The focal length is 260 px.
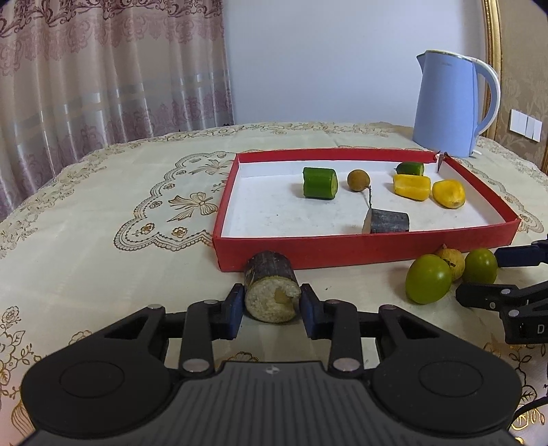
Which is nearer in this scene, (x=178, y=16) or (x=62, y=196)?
(x=62, y=196)

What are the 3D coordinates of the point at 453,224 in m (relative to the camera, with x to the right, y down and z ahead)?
(0.201, -0.004, 0.233)

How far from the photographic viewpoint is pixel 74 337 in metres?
0.136

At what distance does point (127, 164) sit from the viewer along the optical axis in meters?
0.449

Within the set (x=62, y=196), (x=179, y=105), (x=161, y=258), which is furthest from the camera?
(x=179, y=105)

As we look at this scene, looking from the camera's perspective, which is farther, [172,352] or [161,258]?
[161,258]

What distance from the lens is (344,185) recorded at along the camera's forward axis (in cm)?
30.7

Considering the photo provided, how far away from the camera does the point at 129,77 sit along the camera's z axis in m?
0.749

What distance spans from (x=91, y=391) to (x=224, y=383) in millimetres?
35

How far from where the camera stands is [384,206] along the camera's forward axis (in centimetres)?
26.5

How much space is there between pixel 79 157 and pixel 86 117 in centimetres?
14.8

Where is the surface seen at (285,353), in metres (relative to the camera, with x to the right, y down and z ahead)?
(0.008, 0.073, 0.137)

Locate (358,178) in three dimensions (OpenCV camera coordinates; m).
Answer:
(0.100, -0.057, 0.281)

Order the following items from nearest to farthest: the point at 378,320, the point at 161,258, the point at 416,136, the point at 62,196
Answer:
the point at 378,320, the point at 161,258, the point at 62,196, the point at 416,136

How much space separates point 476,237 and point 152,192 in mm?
390

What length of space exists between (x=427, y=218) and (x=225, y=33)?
4.417 ft

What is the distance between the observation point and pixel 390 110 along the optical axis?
3.356 ft

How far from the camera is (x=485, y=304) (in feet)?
0.401

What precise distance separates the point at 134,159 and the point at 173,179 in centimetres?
19.5

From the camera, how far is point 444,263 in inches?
5.83

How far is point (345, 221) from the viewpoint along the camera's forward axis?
0.799ft

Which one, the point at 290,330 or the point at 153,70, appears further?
the point at 153,70

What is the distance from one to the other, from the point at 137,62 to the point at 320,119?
87.4 centimetres
